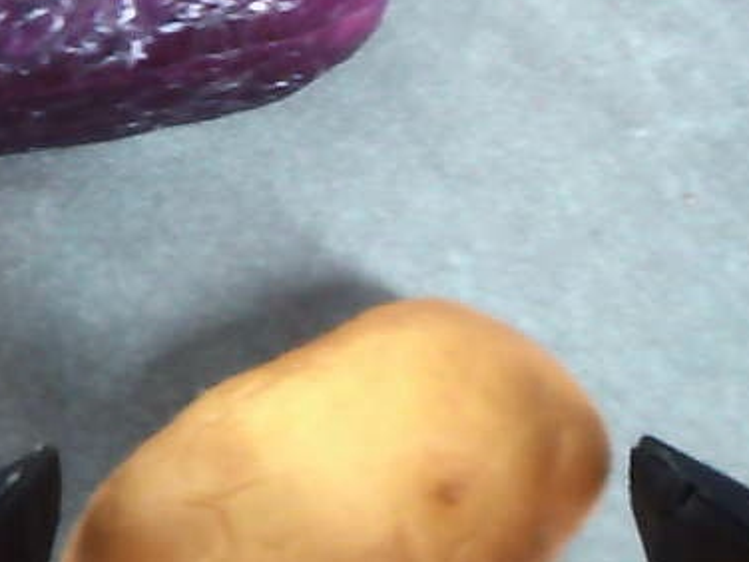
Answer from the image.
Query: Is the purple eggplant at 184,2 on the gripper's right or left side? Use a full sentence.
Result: The side of the gripper that the purple eggplant at 184,2 is on is the left.
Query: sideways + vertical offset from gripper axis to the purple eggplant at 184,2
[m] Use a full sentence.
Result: In gripper coordinates, pointing the fingers straight at the purple eggplant at 184,2 calls for a shift of 0.029 m left and 0.063 m up.
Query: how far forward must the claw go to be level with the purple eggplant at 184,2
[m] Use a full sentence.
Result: Counting only the direction the gripper points, the purple eggplant at 184,2 is ahead of the jaw tips by 0.056 m.
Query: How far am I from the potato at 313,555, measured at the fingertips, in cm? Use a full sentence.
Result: Right now, the potato at 313,555 is 1.3 cm from the gripper tips.
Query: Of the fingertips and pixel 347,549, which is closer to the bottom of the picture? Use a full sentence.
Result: Pixel 347,549 is nearer the bottom of the picture than the fingertips.
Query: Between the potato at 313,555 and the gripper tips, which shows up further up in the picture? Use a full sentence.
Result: In the picture, the gripper tips appear further up.
